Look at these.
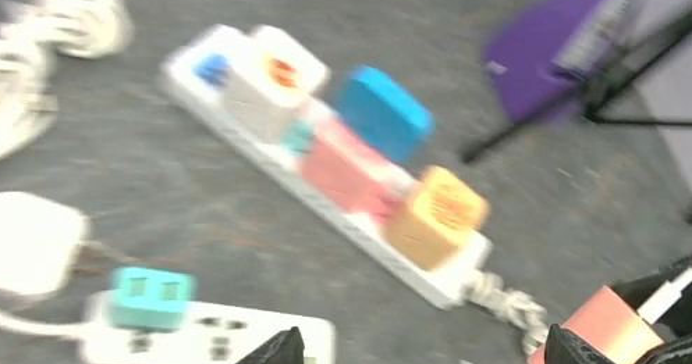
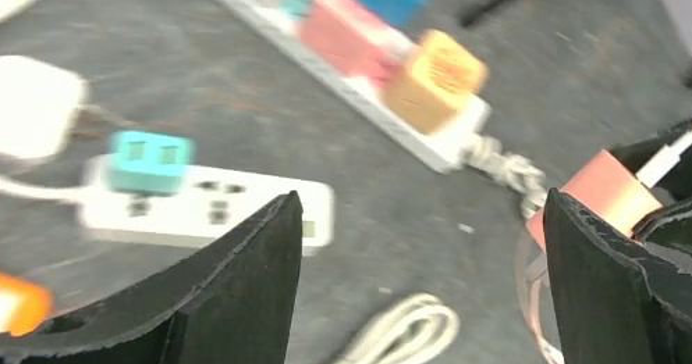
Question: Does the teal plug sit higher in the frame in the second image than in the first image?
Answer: Yes

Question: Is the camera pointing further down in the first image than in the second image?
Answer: No

